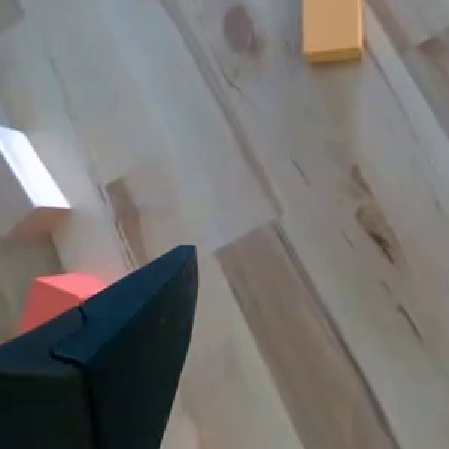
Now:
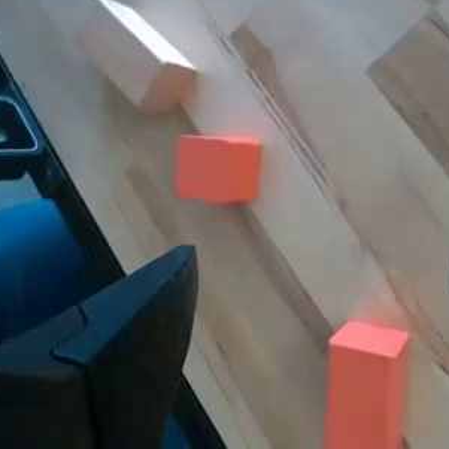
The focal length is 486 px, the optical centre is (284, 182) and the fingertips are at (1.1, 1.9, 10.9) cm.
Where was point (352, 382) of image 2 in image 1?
out of view
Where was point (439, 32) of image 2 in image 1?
[278, 238]
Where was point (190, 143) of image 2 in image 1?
[43, 288]
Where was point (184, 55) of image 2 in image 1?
[61, 191]
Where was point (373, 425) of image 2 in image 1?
out of view
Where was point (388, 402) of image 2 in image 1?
out of view
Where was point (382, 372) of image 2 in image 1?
out of view
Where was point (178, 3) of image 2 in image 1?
[67, 143]
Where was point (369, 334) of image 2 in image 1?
out of view
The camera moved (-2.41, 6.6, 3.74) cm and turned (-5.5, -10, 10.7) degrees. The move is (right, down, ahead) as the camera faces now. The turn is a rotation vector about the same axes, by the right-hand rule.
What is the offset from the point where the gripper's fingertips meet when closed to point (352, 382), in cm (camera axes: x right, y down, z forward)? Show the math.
Match in image 1: out of view, so can't triangulate
Depth by eye: about 19.9 cm
Right of the camera = (x - centre x) * depth / focal length = (352 - 284) * 19.9 / 486 = 2.8 cm
Down from the camera = (y - centre y) * depth / focal length = (382 - 182) * 19.9 / 486 = 8.2 cm
From the fingertips = (right, down, depth) - fingertips = (2.8, 8.2, 19.9) - (1.1, 1.9, 10.9) = (1.7, 6.3, 9.0) cm
Between the fingers? no
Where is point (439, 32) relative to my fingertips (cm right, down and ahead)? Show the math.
Match in image 1: (278, 238)
Lens distortion: small
Without the rotation = (278, 238) rotated by (5.5, 10, -10.7) degrees = (369, 184)
Parallax in y = 184 - 32 = 152 px
Pixels from centre = 184 - 182 = 2 px
Depth = (focal length * move down - pixels from centre * move ahead) / parallax = (486 * 6.6 - 2 * 3.74) / 152 = (3207.6 - 7.48) / 152 = 3200.12 / 152 = 21.1 cm
Right of the camera = (x - centre x) * depth / focal length = (439 - 284) * 21.1 / 486 = 6.7 cm
Down from the camera = (y - centre y) * depth / focal length = (32 - 182) * 21.1 / 486 = -6.5 cm
From the fingertips = (right, down, depth) - fingertips = (6.7, -6.5, 21.1) - (1.1, 1.9, 10.9) = (5.6, -8.4, 10.2) cm
Between the fingers? no
